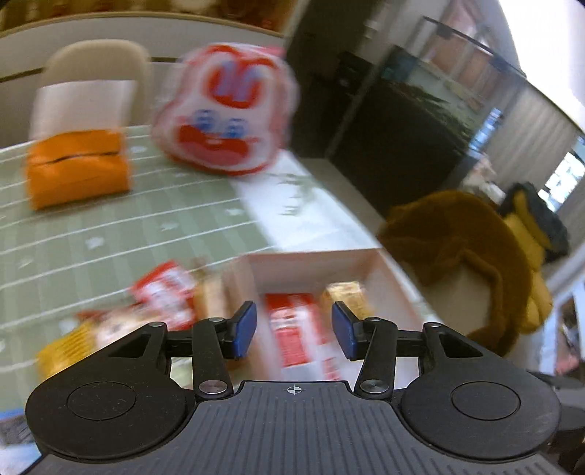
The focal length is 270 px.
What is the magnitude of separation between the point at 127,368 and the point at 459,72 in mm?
3438

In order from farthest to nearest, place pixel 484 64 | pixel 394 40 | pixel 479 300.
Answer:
1. pixel 484 64
2. pixel 394 40
3. pixel 479 300

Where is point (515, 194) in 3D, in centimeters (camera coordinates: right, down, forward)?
(175.7, -37.4, 161.3)

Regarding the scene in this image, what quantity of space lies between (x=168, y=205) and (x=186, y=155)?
9.9 cm

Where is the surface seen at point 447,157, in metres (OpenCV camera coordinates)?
(1.057, -0.576, 1.598)

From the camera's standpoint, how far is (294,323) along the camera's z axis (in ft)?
0.971

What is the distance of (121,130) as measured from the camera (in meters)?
0.299

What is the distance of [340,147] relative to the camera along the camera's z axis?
7.636 feet

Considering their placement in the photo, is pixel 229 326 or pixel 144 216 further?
pixel 144 216

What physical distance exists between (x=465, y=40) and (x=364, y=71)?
5.038 ft

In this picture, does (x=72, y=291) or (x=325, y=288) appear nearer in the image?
(x=72, y=291)

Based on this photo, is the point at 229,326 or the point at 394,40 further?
the point at 394,40

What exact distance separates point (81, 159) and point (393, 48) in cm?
226.9

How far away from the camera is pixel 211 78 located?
1.075 feet

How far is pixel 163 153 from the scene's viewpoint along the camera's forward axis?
0.418 meters

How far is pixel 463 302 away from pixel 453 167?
53.05 inches

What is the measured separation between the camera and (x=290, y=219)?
0.428 m

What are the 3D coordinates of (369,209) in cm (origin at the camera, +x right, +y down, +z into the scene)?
(62.7, -26.2, 217.4)

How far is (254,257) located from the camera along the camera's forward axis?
0.265 meters

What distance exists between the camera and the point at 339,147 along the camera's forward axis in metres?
2.343

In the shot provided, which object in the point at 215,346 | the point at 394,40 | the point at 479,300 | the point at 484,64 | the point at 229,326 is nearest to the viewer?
the point at 215,346

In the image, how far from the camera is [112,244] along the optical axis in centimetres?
27.6

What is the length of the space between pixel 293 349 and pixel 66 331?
0.240 meters
